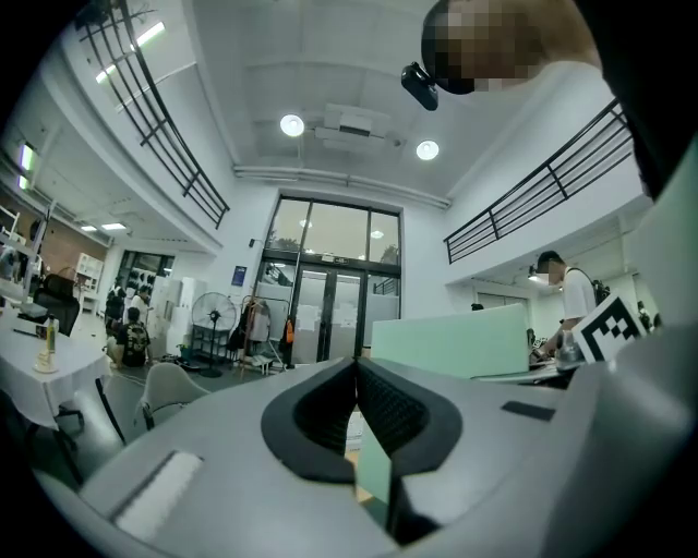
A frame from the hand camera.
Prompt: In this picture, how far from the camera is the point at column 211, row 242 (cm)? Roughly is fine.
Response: Measured from the camera, the point at column 211, row 242 is 277 cm away.

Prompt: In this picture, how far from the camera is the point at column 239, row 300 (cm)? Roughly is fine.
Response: Measured from the camera, the point at column 239, row 300 is 286 cm away.

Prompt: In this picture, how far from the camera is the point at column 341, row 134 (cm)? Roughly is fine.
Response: Measured from the camera, the point at column 341, row 134 is 271 cm away.

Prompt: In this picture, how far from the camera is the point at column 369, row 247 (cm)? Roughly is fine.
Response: Measured from the camera, the point at column 369, row 247 is 387 cm away.

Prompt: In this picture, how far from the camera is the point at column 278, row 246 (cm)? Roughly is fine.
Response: Measured from the camera, the point at column 278, row 246 is 355 cm away.

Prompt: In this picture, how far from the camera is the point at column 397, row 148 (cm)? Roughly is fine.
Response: Measured from the camera, the point at column 397, row 148 is 327 cm away.

